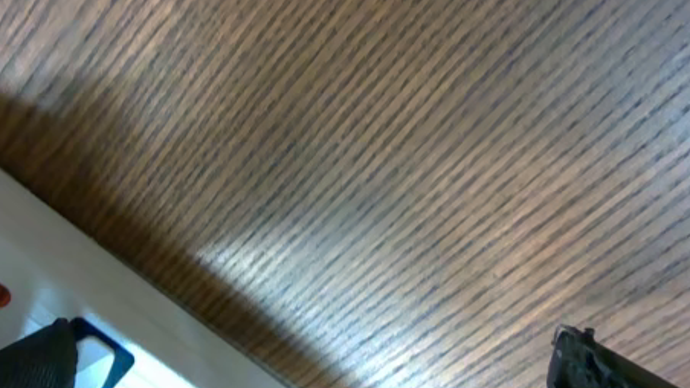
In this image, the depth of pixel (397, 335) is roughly 119 millimetres.
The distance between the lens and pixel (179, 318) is 113 millimetres.
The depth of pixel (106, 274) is 105 millimetres.
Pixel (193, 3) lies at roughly 89 millimetres from the camera.
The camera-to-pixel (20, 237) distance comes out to 95 millimetres.
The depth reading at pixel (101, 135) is 100 millimetres.
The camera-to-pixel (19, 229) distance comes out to 96 millimetres.
